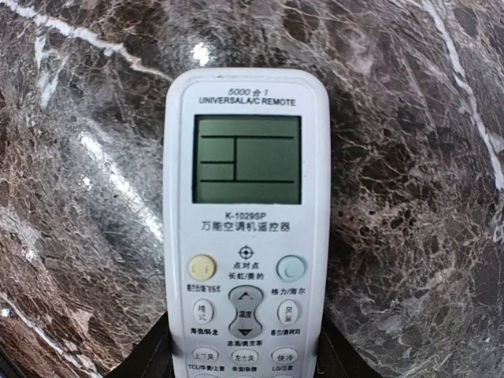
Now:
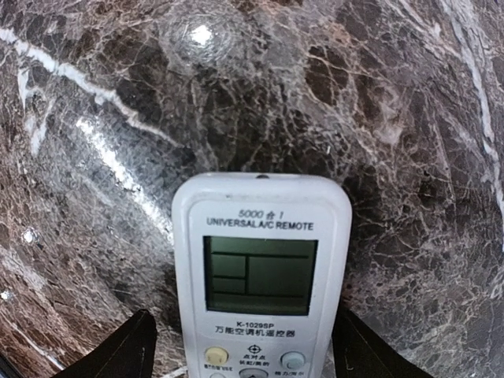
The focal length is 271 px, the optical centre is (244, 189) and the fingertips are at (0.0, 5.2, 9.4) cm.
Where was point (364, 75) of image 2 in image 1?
[333, 20]
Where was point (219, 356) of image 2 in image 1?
[205, 266]
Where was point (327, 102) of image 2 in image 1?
[302, 41]
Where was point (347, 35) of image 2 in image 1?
out of view
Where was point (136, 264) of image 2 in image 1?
[129, 199]
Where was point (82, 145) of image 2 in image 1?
[89, 91]
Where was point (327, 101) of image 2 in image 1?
[302, 40]
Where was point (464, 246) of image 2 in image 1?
[454, 177]
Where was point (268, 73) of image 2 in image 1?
[251, 21]
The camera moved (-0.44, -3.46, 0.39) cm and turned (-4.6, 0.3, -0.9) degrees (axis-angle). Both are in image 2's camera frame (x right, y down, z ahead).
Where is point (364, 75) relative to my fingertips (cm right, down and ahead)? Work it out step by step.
Same point in image 1: (333, 20)
Lens distortion: too large to triangulate
Depth ≈ 7.8 cm
Right of the camera ≈ 4.0 cm
Down from the camera ≈ -3.8 cm
Offset = (right, down, depth) − fingertips = (4.0, -3.8, 7.8) − (0.0, 5.2, 9.4) = (4.0, -9.0, -1.6) cm
Between the fingers? no
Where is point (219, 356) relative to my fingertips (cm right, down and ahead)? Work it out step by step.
Same point in image 1: (205, 266)
Lens distortion: too large to triangulate
Depth ≈ 7.7 cm
Right of the camera ≈ -0.8 cm
Down from the camera ≈ 5.5 cm
Offset = (right, down, depth) − fingertips = (-0.8, 5.5, 7.7) − (0.0, 5.2, 9.4) = (-0.8, 0.3, -1.7) cm
Between the fingers? yes
